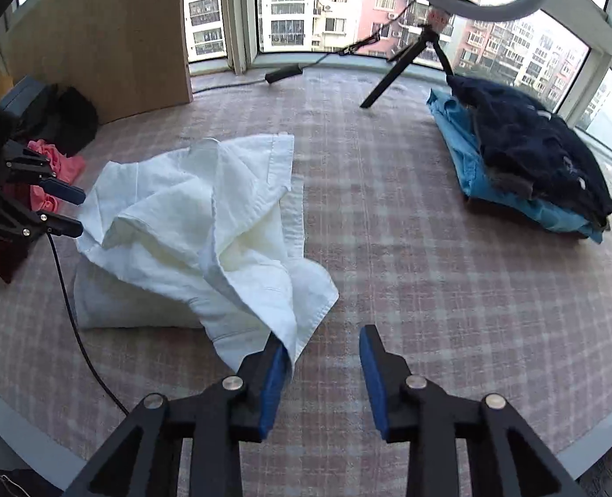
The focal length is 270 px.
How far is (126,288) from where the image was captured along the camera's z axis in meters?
0.19

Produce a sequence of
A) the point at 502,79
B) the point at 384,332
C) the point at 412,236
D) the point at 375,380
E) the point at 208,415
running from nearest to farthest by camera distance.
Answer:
the point at 208,415, the point at 375,380, the point at 384,332, the point at 412,236, the point at 502,79

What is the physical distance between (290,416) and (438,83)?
645 mm

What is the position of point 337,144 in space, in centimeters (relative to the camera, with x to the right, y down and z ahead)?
(4.0, -13.7, 33.5)

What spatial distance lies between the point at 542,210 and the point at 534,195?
2.5 centimetres

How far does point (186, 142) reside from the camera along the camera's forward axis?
345mm

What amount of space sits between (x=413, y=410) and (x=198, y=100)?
521 mm

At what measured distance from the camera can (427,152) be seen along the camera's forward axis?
33.4 centimetres

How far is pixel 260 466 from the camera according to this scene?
16.0cm

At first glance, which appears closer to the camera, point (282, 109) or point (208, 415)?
point (208, 415)

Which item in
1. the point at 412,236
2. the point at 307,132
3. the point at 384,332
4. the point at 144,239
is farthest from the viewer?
the point at 307,132

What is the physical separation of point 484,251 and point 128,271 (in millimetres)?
346

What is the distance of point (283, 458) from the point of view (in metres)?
0.16

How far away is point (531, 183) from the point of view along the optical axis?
204 millimetres

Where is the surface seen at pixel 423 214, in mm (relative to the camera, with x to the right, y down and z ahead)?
(129, -39, 278)

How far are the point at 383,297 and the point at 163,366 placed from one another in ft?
0.68

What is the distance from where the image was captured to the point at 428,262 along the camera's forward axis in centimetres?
24.9

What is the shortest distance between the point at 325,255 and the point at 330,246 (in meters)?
0.01

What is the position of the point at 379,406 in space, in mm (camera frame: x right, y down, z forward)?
(23, 51, 74)

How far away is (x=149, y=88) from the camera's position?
14.67 inches

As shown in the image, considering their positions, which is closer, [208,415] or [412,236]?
[208,415]

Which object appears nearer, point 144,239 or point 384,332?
point 144,239

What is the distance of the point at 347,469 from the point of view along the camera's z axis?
15.8 centimetres
